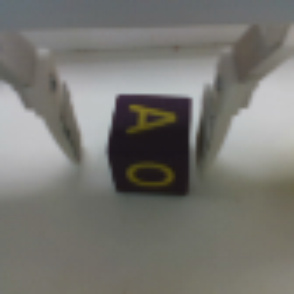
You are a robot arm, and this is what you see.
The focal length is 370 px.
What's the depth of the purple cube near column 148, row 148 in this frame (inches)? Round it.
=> 6 in
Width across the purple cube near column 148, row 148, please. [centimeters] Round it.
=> 3 cm
